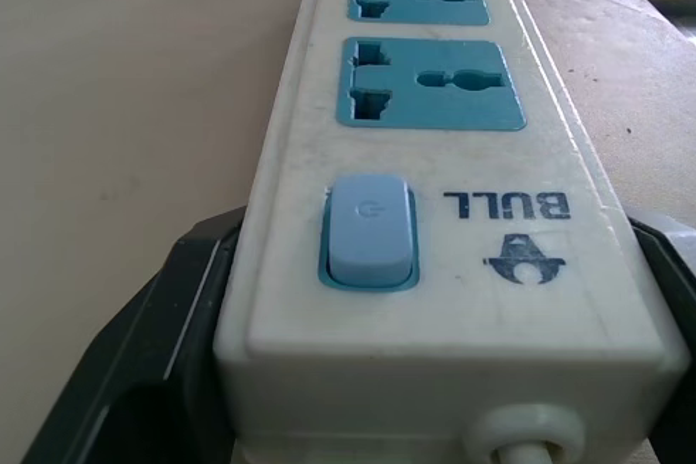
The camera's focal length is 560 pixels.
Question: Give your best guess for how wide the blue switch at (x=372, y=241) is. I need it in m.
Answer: 0.011 m

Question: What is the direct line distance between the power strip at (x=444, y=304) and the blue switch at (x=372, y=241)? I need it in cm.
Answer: 1.2 cm

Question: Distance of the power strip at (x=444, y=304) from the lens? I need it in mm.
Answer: 67 mm

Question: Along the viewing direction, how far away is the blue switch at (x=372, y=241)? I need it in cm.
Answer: 7.0 cm

